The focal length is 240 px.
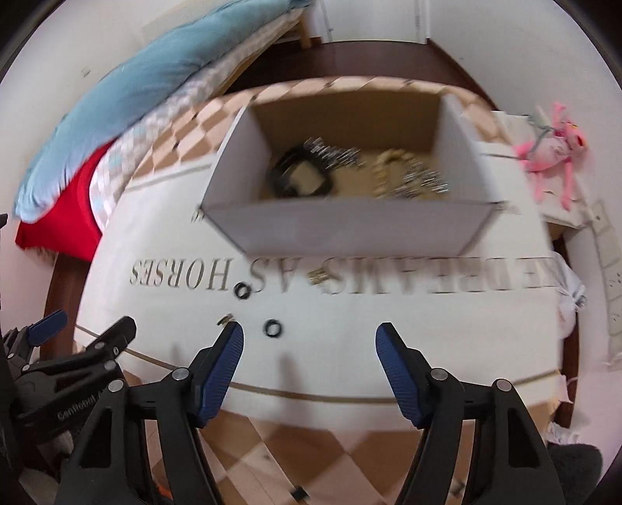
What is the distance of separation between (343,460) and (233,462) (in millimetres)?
86

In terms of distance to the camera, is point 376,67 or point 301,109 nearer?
point 301,109

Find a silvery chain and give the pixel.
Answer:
(334, 152)

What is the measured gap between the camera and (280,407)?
14.6 centimetres

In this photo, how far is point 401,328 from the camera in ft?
0.496

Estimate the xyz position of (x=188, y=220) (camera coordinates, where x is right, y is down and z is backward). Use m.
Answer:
(-0.130, -0.048, -0.232)

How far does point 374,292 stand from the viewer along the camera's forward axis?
0.541 feet

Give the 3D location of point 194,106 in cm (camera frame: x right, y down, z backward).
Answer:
(-22.9, -31.5, -36.2)

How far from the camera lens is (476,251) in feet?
0.519

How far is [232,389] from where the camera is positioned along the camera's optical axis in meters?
0.157

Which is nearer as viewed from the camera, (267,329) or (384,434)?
(384,434)

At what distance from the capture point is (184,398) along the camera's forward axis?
0.065 m

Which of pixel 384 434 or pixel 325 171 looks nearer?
pixel 384 434

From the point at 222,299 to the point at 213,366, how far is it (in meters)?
0.112

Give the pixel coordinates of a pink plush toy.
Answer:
(552, 146)

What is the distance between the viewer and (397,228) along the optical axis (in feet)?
0.440

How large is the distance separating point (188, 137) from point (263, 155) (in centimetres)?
20.3

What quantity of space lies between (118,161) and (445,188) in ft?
1.747

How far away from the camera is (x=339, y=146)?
0.214 meters
